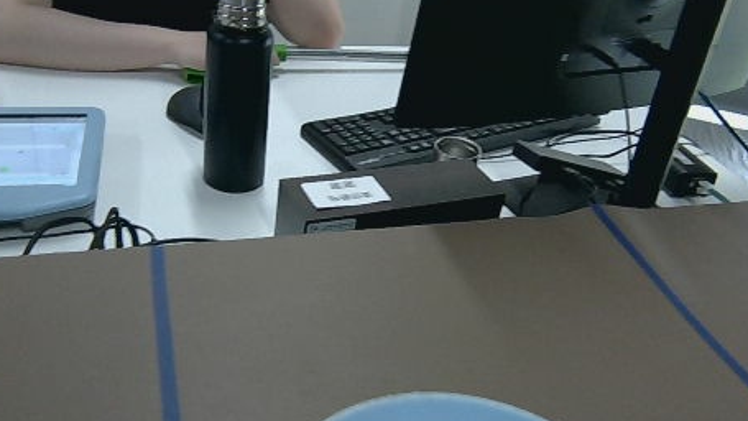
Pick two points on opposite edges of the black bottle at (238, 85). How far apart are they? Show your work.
Actual size ≈ 6.6 cm
Opposite edges: (206, 83), (268, 87)
Apparent size = sqrt((268 - 206)^2 + (87 - 83)^2) = 62 px
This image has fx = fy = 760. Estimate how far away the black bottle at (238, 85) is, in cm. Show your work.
Depth = focal length * actual size / apparent size = 760 * 6.6 / 62 = 80.9 cm
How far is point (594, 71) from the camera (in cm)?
80.8
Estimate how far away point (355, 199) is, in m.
0.747
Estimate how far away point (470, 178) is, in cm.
81.6
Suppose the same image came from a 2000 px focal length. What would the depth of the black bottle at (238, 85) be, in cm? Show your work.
Depth = focal length * actual size / apparent size = 2000 * 6.6 / 62 = 212.9 cm
